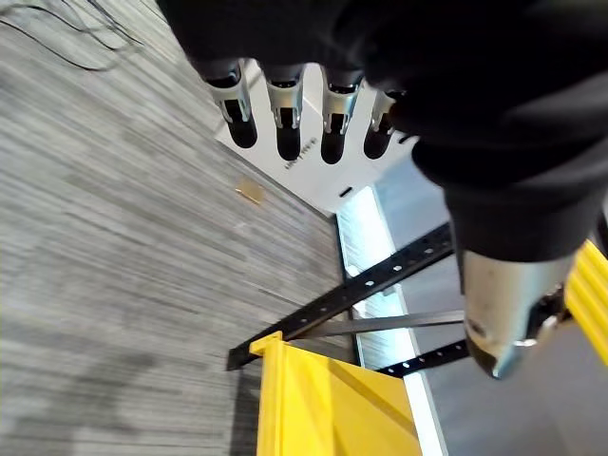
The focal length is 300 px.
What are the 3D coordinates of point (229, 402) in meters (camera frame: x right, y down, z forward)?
(-0.173, 0.335, 0.637)

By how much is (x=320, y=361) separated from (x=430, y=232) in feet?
1.134

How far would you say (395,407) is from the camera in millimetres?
728

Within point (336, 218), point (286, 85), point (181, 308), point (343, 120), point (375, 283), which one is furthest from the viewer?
point (336, 218)

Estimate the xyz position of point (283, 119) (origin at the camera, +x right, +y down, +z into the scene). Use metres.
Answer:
(-0.014, -0.065, 0.154)

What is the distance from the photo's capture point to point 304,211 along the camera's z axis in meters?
1.242

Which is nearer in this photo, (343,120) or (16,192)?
(343,120)

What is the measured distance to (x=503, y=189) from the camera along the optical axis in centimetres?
4.8

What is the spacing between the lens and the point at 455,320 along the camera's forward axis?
0.571 meters

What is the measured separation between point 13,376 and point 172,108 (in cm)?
83.5

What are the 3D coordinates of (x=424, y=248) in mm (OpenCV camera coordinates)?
(180, 5, 472)

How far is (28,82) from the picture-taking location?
689 millimetres

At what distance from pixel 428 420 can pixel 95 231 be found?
1067 millimetres

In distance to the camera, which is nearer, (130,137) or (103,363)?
(103,363)

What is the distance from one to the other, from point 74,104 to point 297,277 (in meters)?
0.766

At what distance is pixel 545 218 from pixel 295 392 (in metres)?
0.566

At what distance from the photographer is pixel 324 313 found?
0.554 metres

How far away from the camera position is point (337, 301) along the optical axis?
54.7cm

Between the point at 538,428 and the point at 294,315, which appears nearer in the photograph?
the point at 294,315

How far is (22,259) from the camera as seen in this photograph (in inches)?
20.42

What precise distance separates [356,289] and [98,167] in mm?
672

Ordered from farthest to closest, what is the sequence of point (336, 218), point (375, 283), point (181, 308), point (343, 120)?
point (336, 218), point (181, 308), point (375, 283), point (343, 120)

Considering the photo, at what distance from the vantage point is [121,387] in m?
0.527
